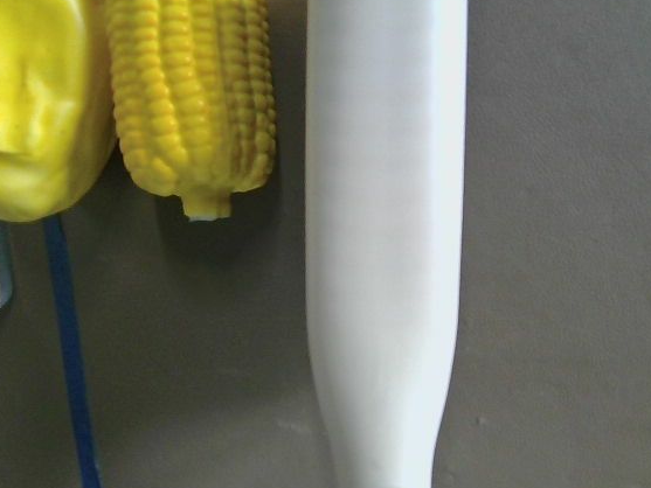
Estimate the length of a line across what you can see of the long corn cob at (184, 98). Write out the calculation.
Actual span ≈ 4.9 cm
Edge pixels: (115, 104), (272, 91)
Apparent span = sqrt((272 - 115)^2 + (104 - 91)^2) = 158 px
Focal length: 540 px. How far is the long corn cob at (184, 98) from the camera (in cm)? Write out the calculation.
Distance from the camera = focal length * actual span / apparent span = 540 * 4.9 / 158 = 16.7 cm
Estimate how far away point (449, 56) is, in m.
0.108
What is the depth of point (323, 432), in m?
0.214
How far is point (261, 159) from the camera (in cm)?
17.5
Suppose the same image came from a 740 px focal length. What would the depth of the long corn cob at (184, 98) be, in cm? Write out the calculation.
Distance from the camera = focal length * actual span / apparent span = 740 * 4.9 / 158 = 22.9 cm
